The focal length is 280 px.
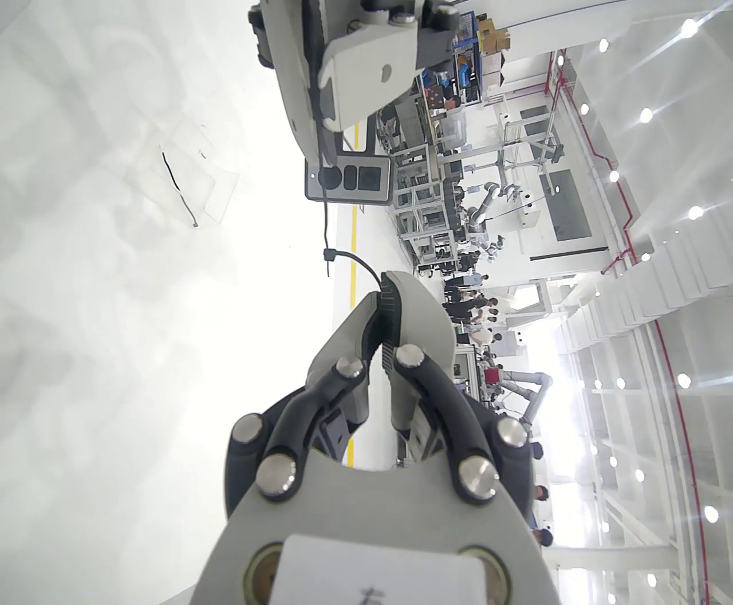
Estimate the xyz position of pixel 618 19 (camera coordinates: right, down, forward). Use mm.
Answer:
(4118, -4471, 3973)

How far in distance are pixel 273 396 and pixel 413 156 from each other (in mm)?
5608

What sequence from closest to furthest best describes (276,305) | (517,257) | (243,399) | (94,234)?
(94,234) → (243,399) → (276,305) → (517,257)

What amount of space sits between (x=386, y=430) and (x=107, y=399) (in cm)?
312.3

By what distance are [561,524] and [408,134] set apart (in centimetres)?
932.0

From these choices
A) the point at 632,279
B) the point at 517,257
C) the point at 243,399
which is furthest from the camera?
the point at 517,257

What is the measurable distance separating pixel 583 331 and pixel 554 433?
2.640 metres

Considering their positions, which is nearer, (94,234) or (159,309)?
(94,234)

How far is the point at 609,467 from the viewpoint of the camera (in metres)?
5.998

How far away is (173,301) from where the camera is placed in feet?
1.008

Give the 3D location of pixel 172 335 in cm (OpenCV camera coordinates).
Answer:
(-23.1, 5.7, 30.1)

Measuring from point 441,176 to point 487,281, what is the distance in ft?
11.352

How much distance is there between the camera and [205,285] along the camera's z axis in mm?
354

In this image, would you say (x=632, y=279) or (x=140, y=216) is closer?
(x=140, y=216)

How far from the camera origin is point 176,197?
0.326 m

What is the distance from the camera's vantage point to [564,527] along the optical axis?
5.881 metres

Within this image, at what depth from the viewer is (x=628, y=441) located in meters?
5.354

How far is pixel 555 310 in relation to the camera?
698.8 cm

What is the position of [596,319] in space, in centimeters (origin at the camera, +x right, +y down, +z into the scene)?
(485.2, 71.7, 569.1)

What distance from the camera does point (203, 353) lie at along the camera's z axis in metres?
0.336

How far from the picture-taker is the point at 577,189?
255.69 inches

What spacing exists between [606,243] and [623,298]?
214.6 cm

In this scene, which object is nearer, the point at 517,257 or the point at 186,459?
the point at 186,459
